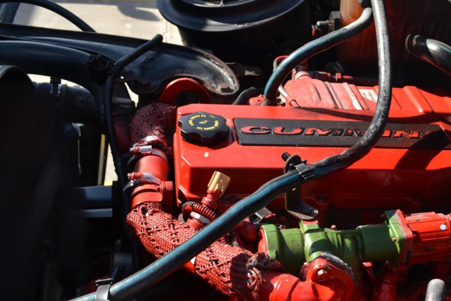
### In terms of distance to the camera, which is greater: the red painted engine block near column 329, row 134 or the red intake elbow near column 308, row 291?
The red painted engine block

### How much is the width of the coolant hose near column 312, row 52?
0.1 ft

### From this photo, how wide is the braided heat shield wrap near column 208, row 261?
0.2 ft

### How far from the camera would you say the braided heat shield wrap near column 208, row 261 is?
4.9 ft

